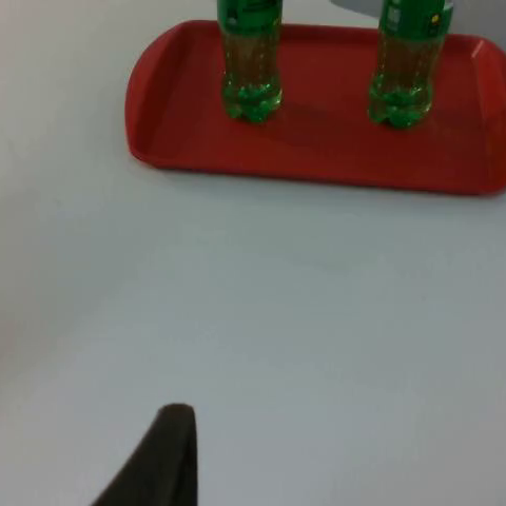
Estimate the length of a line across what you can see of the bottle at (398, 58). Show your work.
True size ~ 5.1 cm
Edges: (378, 54), (434, 66)
Apparent size = sqrt((434 - 378)**2 + (66 - 54)**2) = 57 px
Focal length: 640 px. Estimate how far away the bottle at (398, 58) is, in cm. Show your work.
Depth = focal length * true size / apparent size = 640 * 5.1 / 57 = 57.3 cm
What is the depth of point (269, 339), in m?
0.475
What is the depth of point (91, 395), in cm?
45.1
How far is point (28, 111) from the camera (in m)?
0.673
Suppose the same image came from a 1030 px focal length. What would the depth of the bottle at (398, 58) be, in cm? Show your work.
Depth = focal length * true size / apparent size = 1030 * 5.1 / 57 = 92.2 cm
